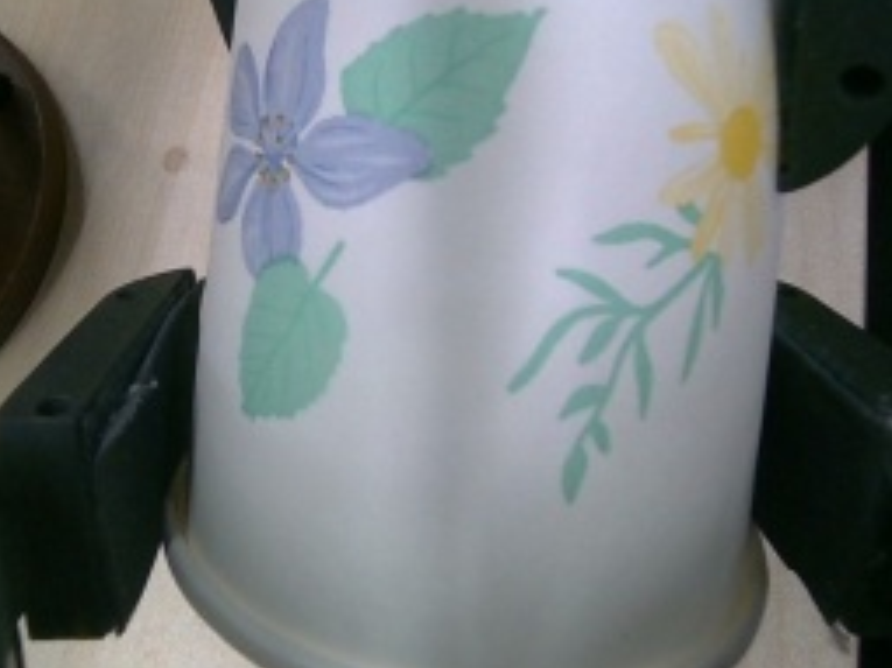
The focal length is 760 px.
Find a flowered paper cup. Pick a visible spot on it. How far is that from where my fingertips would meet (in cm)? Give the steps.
Where the fingertips would meet: at (439, 320), depth ≈ 11.4 cm
Flowered paper cup: at (459, 519), depth ≈ 5.2 cm
Forward = object depth - fingertip depth = 5.2 - 11.4 = -6.2 cm
Right of the fingertips ≈ -0.4 cm
Down from the fingertips ≈ 1.0 cm
Straight-line distance = √(forward² + right² + down²) = √((-6.2)² + (-0.4)² + 1.0²) = 6.3 cm
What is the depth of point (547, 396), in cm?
5.1
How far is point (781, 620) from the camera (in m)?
0.138
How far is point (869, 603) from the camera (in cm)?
6.2
